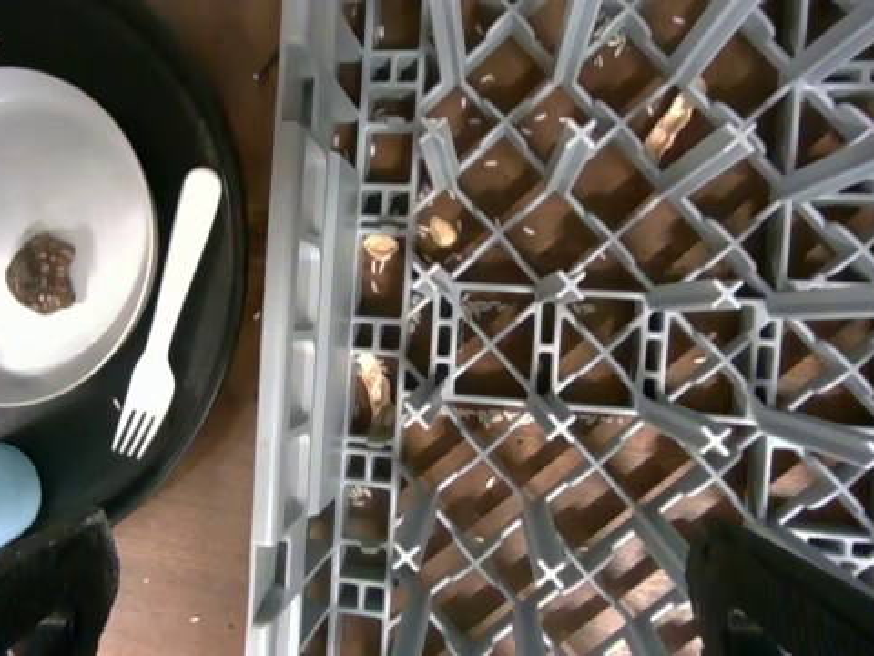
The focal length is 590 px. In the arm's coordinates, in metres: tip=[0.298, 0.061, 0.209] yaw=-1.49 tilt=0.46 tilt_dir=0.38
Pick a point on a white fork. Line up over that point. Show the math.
White fork: pixel (153, 383)
Where the gripper would land: (454, 403)
Offset right in the picture ≈ -0.164 m
Offset up in the picture ≈ 0.006 m
Picture right, in the arm's axes = (cos(yaw), sin(yaw)) = (cos(-1.49), sin(-1.49)) = (0.081, -0.997)
Picture up, in the arm's axes = (-sin(yaw), cos(yaw)) = (0.997, 0.081)
Move = offset right × picture right + offset up × picture up = -0.164 × (0.081, -0.997) + 0.006 × (0.997, 0.081) = (-0.007, 0.164) m
Goal = tip + move = (0.298, 0.061) + (-0.007, 0.164) = (0.291, 0.225) m
Distance to move = √((-0.007)² + 0.164²) = 0.164 m
Lined up before the move (within 0.02 m)? 0.164 ≥ 0.02, so no
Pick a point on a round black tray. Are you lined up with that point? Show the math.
Round black tray: pixel (93, 42)
Where the gripper would land: (454, 403)
Offset right in the picture ≈ -0.208 m
Offset up in the picture ≈ 0.199 m
Picture right, in the arm's axes = (cos(yaw), sin(yaw)) = (cos(-1.49), sin(-1.49)) = (0.081, -0.997)
Picture up, in the arm's axes = (-sin(yaw), cos(yaw)) = (0.997, 0.081)
Move = offset right × picture right + offset up × picture up = -0.208 × (0.081, -0.997) + 0.199 × (0.997, 0.081) = (0.182, 0.223) m
Goal = tip + move = (0.298, 0.061) + (0.182, 0.223) = (0.480, 0.284) m
Distance to move = √(0.182² + 0.223²) = 0.288 m
Lined up (within 0.02 m)? 0.288 ≥ 0.02, so no
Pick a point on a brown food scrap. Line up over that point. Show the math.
Brown food scrap: pixel (40, 265)
Where the gripper would land: (454, 403)
Offset right in the picture ≈ -0.232 m
Offset up in the picture ≈ 0.071 m
Picture right, in the arm's axes = (cos(yaw), sin(yaw)) = (cos(-1.49), sin(-1.49)) = (0.081, -0.997)
Picture up, in the arm's axes = (-sin(yaw), cos(yaw)) = (0.997, 0.081)
Move = offset right × picture right + offset up × picture up = -0.232 × (0.081, -0.997) + 0.071 × (0.997, 0.081) = (0.052, 0.237) m
Goal = tip + move = (0.298, 0.061) + (0.052, 0.237) = (0.350, 0.298) m
Distance to move = √(0.052² + 0.237²) = 0.243 m
Lined up before the move (within 0.02 m)? 0.243 ≥ 0.02, so no
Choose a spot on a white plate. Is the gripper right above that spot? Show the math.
White plate: pixel (4, 164)
Where the gripper would land: (454, 403)
Offset right in the picture ≈ -0.262 m
Offset up in the picture ≈ 0.131 m
Picture right, in the arm's axes = (cos(yaw), sin(yaw)) = (cos(-1.49), sin(-1.49)) = (0.081, -0.997)
Picture up, in the arm's axes = (-sin(yaw), cos(yaw)) = (0.997, 0.081)
Move = offset right × picture right + offset up × picture up = -0.262 × (0.081, -0.997) + 0.131 × (0.997, 0.081) = (0.109, 0.272) m
Goal = tip + move = (0.298, 0.061) + (0.109, 0.272) = (0.407, 0.333) m
Distance to move = √(0.109² + 0.272²) = 0.293 m
Lined up (within 0.02 m)? 0.293 ≥ 0.02, so no
